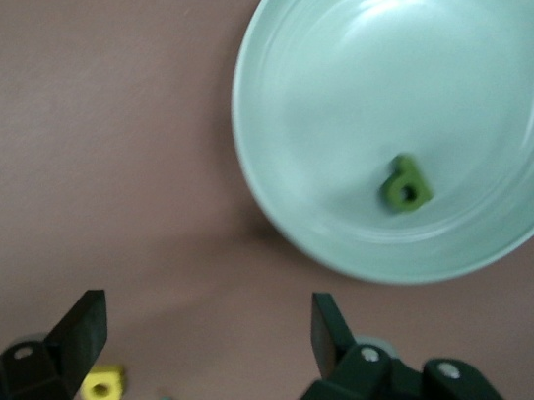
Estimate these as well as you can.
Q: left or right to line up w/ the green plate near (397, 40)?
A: My answer: right.
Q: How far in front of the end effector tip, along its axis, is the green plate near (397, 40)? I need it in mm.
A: Something like 65 mm.
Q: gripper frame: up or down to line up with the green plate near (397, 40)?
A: It's up.
